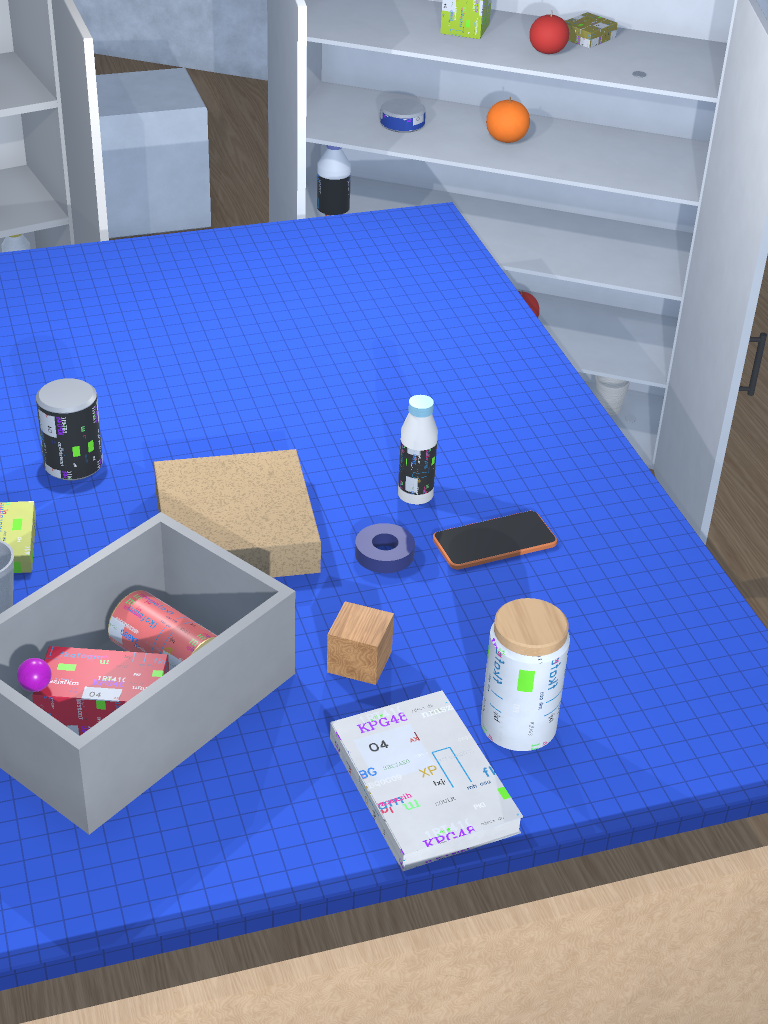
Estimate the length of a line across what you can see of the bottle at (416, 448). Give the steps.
Real size ≈ 4.5 cm
Edges: (400, 448), (436, 450)
Apparent size = √((436 − 400)² + (450 − 448)²) = 36 px
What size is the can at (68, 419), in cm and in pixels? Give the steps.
Real size ≈ 12.5 cm
Edges: (64, 379), (75, 479)
Apparent size = √((75 − 64)² + (479 − 379)²) = 101 px
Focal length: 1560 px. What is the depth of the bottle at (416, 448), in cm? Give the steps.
Distance from the camera = focal length × real size / apparent size = 1560 × 4.5 / 36 = 195.0 cm
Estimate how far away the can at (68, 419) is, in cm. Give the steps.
Distance from the camera = focal length × real size / apparent size = 1560 × 12.5 / 101 = 193.1 cm
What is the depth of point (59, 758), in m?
1.481
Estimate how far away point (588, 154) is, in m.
2.883
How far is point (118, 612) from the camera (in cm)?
168.1
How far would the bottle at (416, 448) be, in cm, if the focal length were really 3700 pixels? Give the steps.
Distance from the camera = focal length × real size / apparent size = 3700 × 4.5 / 36 = 462.5 cm
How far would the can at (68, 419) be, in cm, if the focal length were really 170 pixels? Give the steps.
Distance from the camera = focal length × real size / apparent size = 170 × 12.5 / 101 = 21.0 cm
